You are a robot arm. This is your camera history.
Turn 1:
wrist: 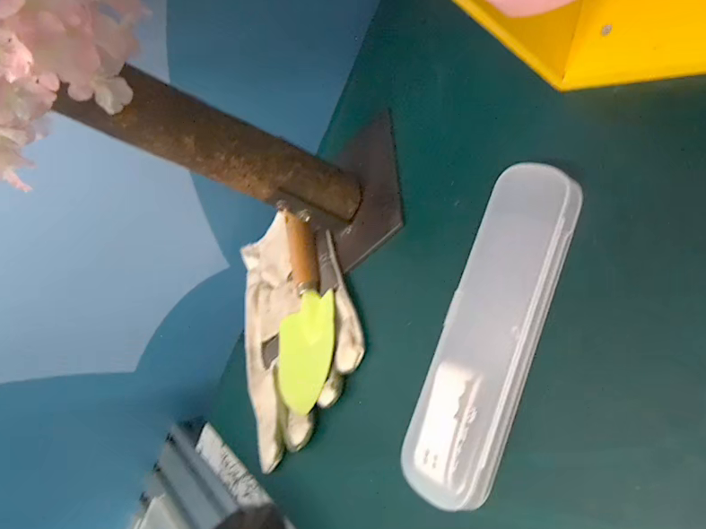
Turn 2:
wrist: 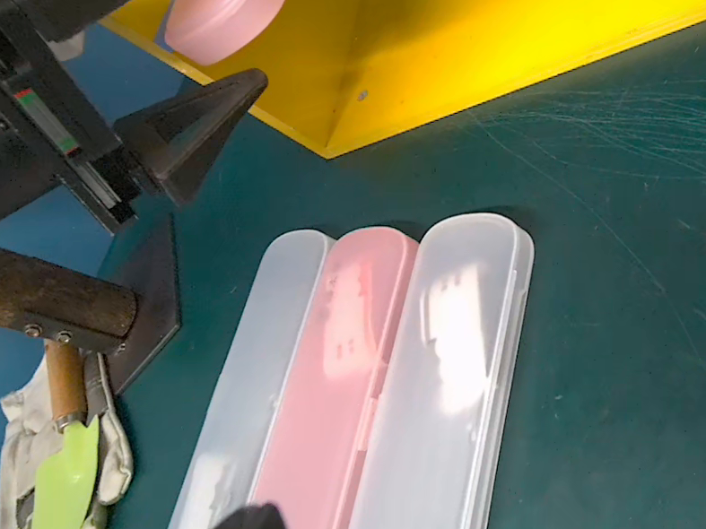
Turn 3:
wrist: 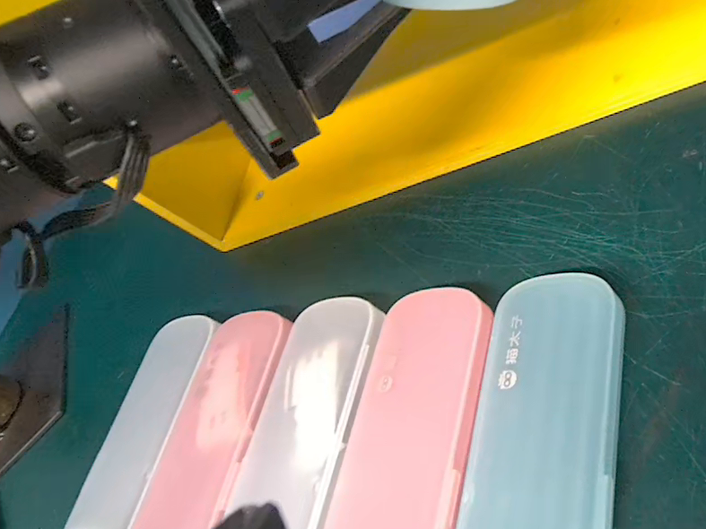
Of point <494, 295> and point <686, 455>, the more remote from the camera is point <494, 295>.
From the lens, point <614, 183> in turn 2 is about 30.0 cm away.
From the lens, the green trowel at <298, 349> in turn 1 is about 60.8 cm away.
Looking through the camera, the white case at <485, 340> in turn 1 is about 41.1 cm away.
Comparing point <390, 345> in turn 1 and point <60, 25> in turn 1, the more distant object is point <390, 345> in turn 1.
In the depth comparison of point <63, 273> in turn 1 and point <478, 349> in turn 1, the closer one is point <478, 349> in turn 1.
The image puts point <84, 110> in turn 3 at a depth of 25.9 cm.
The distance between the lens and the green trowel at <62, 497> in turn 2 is 59.1 cm.
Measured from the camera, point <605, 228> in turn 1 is 37.1 cm away.
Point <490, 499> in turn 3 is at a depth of 30.2 cm.
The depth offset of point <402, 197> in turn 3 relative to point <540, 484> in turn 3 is 19.3 cm.
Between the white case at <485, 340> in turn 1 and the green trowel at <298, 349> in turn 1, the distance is 23.7 cm.
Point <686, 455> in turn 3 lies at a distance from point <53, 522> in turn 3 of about 49.4 cm.
